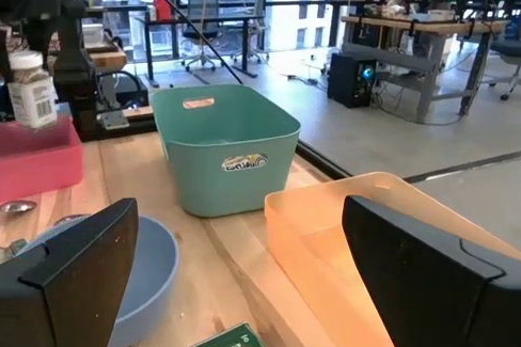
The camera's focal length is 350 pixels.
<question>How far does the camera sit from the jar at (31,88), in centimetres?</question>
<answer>About 47.6 cm.</answer>
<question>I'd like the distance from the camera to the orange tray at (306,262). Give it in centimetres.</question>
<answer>About 33.5 cm.</answer>
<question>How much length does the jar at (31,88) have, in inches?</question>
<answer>About 4.3 in.</answer>
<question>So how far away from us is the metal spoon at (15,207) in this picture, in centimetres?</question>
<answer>About 49.4 cm.</answer>
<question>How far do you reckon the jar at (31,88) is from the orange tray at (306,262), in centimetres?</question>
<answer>About 41.8 cm.</answer>
